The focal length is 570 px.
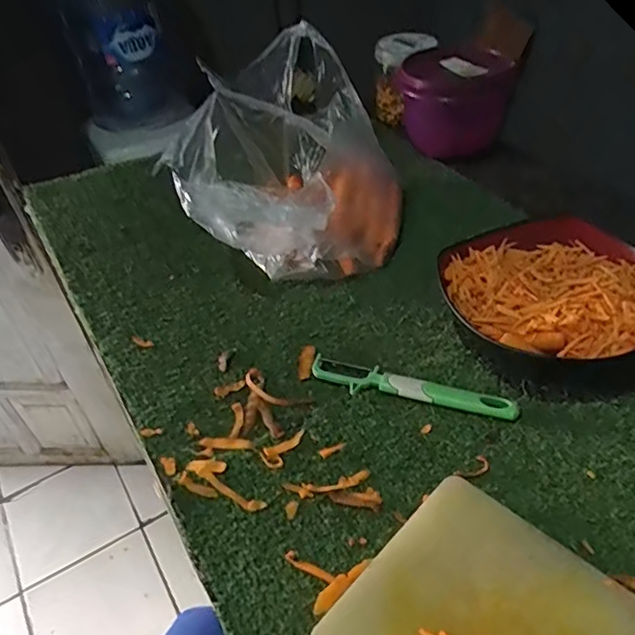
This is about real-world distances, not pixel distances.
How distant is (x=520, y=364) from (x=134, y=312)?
0.376 meters

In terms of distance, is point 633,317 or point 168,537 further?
point 168,537

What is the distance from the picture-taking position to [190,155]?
21.93 inches

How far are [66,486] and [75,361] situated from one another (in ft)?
1.720

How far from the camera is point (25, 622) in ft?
4.657

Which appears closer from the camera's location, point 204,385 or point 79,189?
point 204,385

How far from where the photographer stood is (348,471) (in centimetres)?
42.0

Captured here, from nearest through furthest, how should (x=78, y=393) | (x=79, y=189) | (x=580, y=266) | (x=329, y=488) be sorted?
1. (x=329, y=488)
2. (x=580, y=266)
3. (x=79, y=189)
4. (x=78, y=393)

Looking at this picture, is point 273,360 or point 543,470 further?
point 273,360

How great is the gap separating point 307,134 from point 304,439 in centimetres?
40.6

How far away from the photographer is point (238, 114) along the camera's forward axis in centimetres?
61.3

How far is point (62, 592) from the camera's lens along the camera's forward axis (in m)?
1.461

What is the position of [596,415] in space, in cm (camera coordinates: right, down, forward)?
(22.0, 7.7, 44.2)

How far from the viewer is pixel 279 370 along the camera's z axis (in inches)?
19.99

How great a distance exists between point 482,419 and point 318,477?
0.460 ft

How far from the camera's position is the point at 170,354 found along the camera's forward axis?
533 mm

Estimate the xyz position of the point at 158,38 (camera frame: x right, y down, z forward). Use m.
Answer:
(-0.345, -0.606, 1.270)

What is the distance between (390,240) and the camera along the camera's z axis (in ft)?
2.077

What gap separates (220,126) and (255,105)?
0.044 metres

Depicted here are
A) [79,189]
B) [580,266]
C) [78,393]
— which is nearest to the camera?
[580,266]

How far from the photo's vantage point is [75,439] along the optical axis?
1.671 meters

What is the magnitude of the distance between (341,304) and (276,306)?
0.214 feet

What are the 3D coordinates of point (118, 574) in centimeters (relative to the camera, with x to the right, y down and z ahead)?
(-51.1, 66.3, 146.6)
